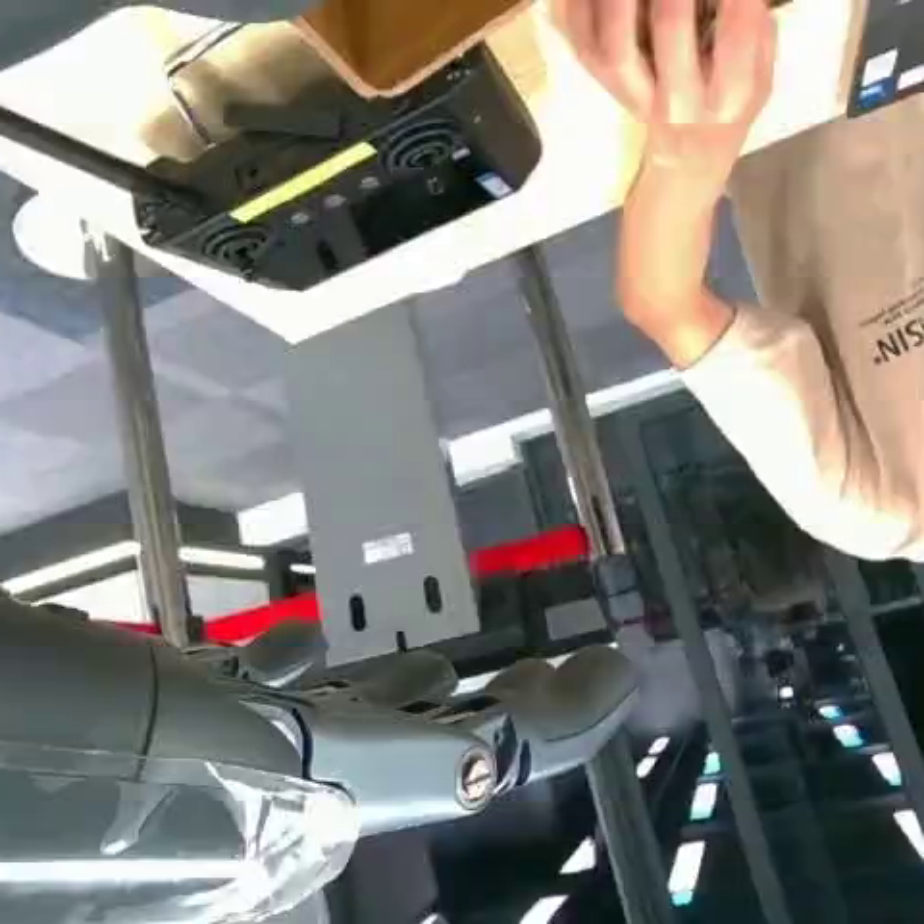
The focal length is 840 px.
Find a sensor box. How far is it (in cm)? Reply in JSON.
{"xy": [345, 170], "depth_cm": 38.4}
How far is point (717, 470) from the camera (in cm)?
358.0
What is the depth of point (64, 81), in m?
0.374
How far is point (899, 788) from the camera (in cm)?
308.1
